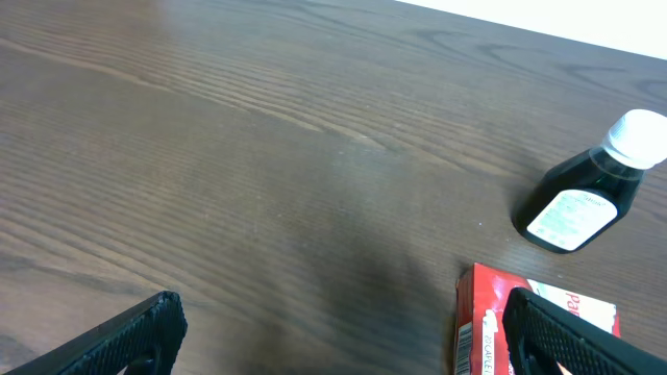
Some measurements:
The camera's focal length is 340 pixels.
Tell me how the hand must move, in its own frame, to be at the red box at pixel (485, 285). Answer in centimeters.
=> right: 9.2; down: 7.2; forward: 8.7
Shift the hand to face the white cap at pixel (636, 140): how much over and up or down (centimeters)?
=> right: 16.9; up: 1.4
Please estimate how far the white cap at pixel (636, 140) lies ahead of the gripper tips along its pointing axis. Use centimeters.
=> 11.0
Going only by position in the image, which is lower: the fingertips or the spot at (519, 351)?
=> the spot at (519, 351)
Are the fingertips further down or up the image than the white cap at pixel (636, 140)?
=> down
